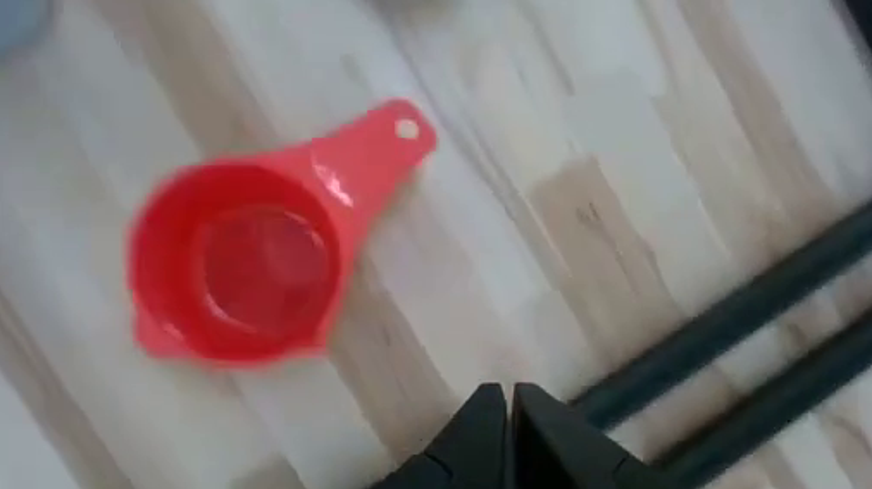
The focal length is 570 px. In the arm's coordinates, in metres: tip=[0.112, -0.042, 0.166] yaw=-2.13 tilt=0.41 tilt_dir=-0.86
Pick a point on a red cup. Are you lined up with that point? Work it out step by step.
Red cup: at (252, 224)
Where the gripper would land: (433, 360)
Offset right in the image: about -0.088 m
Offset up in the image: about 0.065 m
Image right, in the arm's axes = (cos(yaw), sin(yaw)) = (cos(-2.13), sin(-2.13)) = (-0.531, -0.848)
Image up, in the arm's axes = (-sin(yaw), cos(yaw)) = (0.848, -0.531)
Move = offset right * image right + offset up * image up = -0.088 * (-0.531, -0.848) + 0.065 * (0.848, -0.531) = (0.102, 0.040) m
New position = tip + move = (0.112, -0.042) + (0.102, 0.040) = (0.214, -0.002) m
Distance to move = sqrt(0.102^2 + 0.040^2) = 0.110 m
Lined up (within 0.02 m)? 0.110 >= 0.02, so no
